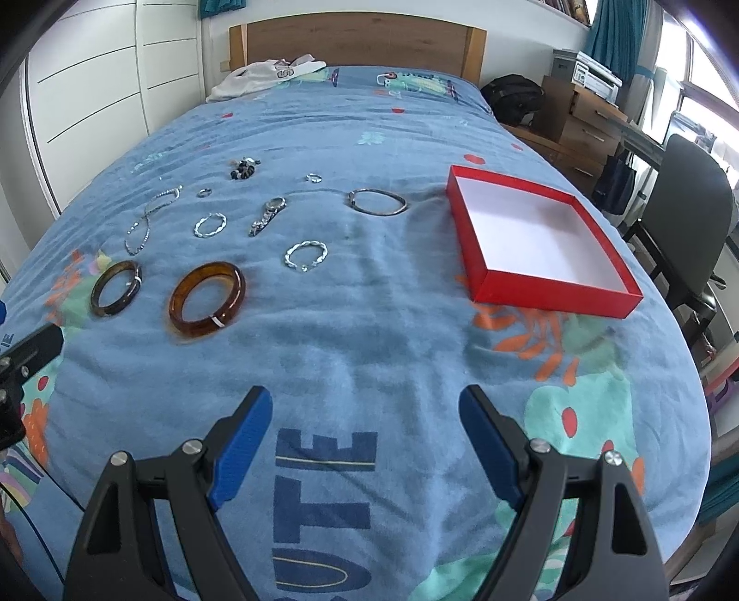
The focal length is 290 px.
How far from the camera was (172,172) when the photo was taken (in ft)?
1.265

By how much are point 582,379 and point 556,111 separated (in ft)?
5.888

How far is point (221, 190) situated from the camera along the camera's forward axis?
328 millimetres

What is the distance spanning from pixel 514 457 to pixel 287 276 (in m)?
0.212

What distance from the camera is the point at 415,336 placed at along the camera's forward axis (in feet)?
0.664

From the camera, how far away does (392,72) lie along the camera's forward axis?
1014 millimetres

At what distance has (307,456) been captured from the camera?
151mm

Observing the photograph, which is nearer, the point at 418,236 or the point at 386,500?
the point at 386,500

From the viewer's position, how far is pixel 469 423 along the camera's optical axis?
100 millimetres

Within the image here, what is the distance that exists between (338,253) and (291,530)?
0.717ft

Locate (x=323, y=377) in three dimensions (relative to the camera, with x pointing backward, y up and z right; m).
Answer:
(-0.182, -0.044, -0.028)

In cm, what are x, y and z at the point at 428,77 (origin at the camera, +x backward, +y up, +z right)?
(-100.6, 113.2, 30.9)

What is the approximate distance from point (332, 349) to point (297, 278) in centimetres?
7.3

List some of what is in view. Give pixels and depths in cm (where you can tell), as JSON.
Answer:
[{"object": "wooden dresser", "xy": [583, 115]}, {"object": "amber bangle", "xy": [206, 299]}, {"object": "black bag", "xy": [512, 101], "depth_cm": 109.6}, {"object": "empty red box", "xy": [538, 238], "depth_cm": 29.8}, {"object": "dark chair", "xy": [693, 216]}, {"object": "dark brown bangle", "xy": [115, 289]}]

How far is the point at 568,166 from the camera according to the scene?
1231 mm

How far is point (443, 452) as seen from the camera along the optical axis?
0.153 metres

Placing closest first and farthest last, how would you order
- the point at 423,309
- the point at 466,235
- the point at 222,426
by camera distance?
the point at 222,426 < the point at 423,309 < the point at 466,235
